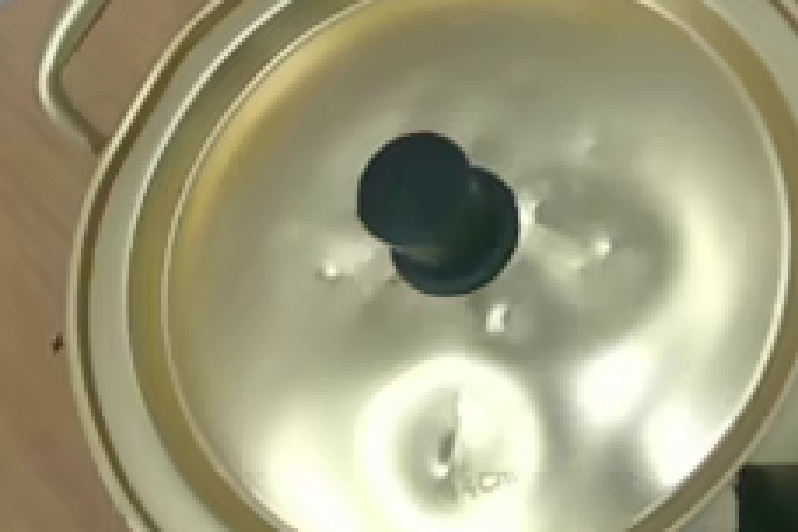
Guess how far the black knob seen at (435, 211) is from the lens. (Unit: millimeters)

~251mm.

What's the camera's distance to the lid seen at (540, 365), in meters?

~0.263m.

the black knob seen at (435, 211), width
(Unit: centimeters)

~2.3cm.

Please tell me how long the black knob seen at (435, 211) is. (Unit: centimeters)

~3.4cm.

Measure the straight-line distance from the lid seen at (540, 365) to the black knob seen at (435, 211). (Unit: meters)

~0.038m.

